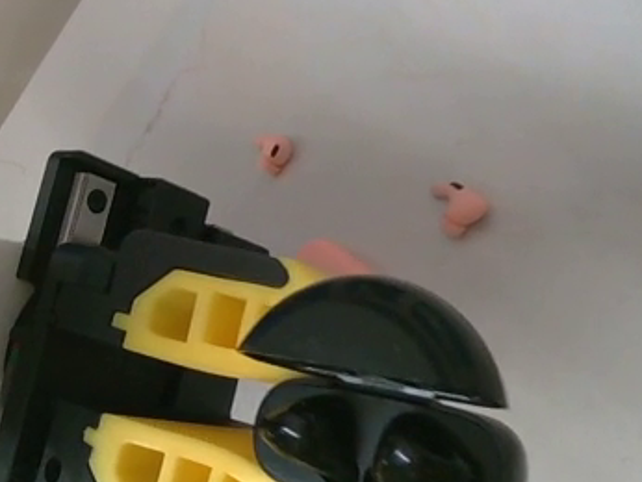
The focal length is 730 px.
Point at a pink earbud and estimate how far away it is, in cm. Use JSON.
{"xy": [466, 206], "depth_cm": 31.3}
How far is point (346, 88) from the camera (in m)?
0.397
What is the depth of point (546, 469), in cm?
27.0
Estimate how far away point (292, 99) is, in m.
0.421
